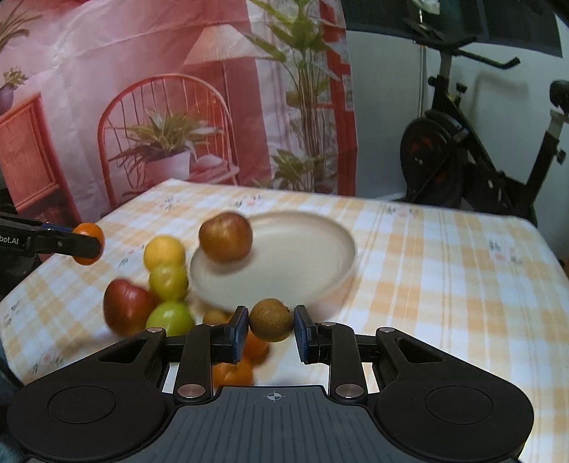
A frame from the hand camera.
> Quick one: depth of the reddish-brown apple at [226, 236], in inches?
12.0
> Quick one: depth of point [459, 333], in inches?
7.9
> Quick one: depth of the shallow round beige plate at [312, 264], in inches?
12.5
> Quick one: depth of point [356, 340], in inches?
3.4
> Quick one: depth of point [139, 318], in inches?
8.6
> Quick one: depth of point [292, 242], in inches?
14.0
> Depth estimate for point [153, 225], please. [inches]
18.6
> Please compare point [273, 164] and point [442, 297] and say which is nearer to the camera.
point [442, 297]
